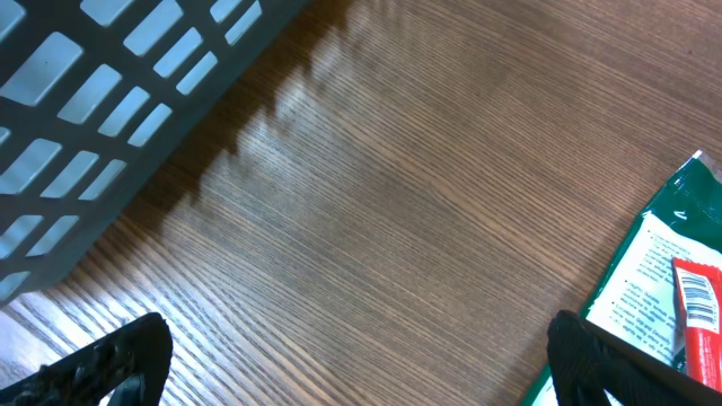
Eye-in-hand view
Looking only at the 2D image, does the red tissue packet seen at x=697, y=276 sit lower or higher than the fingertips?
The red tissue packet seen at x=697, y=276 is higher in the 2D image.
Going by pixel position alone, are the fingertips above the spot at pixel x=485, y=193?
No.
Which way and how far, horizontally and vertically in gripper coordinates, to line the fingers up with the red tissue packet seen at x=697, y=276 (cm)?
It's 18.6 cm right and 5.3 cm down.
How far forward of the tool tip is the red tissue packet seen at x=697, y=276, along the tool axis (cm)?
Looks like 9.3 cm.
